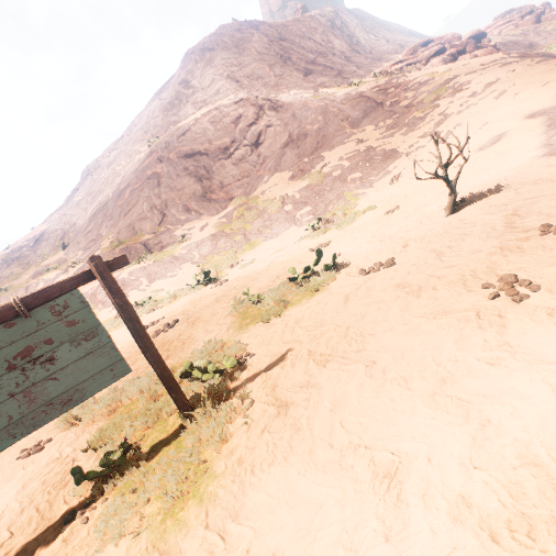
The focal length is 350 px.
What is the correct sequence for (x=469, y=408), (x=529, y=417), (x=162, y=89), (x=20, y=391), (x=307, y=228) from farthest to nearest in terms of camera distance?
1. (x=162, y=89)
2. (x=307, y=228)
3. (x=20, y=391)
4. (x=469, y=408)
5. (x=529, y=417)

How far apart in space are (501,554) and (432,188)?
1200 centimetres

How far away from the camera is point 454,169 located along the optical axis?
1240 centimetres

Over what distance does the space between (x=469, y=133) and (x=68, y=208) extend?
129ft

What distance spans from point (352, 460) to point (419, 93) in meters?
22.6

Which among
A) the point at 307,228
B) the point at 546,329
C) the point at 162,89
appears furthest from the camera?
the point at 162,89

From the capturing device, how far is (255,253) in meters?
16.5

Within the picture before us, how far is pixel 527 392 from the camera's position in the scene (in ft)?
8.24

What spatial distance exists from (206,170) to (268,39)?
2589 cm

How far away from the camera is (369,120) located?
70.6 feet

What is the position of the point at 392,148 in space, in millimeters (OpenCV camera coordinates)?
(5872, -6525, 17668)

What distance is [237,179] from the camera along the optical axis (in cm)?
2568

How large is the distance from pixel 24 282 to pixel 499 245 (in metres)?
31.1

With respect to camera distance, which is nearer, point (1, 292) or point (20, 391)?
point (20, 391)

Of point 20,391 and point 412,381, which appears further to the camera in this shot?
point 20,391

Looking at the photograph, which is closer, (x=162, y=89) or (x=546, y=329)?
(x=546, y=329)

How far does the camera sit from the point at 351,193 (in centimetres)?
1646

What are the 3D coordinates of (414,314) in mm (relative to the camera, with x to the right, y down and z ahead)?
(1806, 487, 4475)

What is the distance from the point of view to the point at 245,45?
40.6 meters

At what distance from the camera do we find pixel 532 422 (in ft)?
7.43

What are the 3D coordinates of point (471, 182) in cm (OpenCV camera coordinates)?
(587, -286, 1028)

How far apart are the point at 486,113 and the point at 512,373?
52.6 feet

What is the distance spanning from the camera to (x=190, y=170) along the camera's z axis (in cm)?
2629
